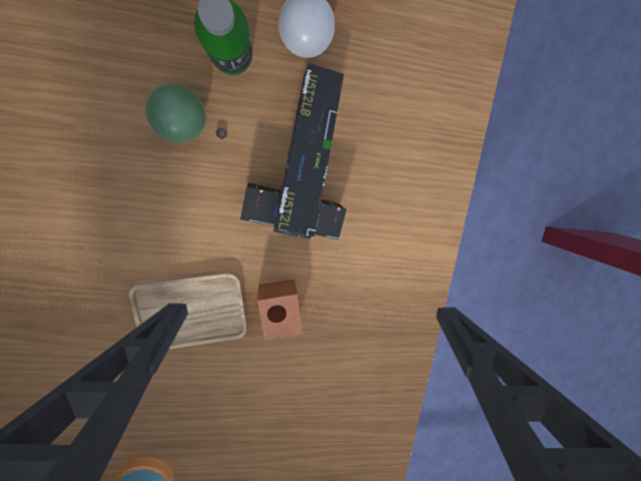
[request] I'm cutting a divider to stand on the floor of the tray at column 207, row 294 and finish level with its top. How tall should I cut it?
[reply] 1.0 centimeters
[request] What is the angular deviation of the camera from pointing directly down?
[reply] 18 deg
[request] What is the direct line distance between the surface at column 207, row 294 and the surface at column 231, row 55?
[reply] 31.9 centimeters
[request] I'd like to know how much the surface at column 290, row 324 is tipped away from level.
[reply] 0 deg
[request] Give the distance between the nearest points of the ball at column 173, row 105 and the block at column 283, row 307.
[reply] 22.0 centimeters
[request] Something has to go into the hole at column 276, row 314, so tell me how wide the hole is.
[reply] 2.8 centimeters
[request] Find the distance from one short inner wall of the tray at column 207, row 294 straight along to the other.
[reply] 14.3 centimeters
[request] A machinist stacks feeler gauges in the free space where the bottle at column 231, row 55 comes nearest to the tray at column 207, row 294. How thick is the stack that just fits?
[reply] 26.5 centimeters
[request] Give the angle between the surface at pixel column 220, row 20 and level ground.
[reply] 0 deg
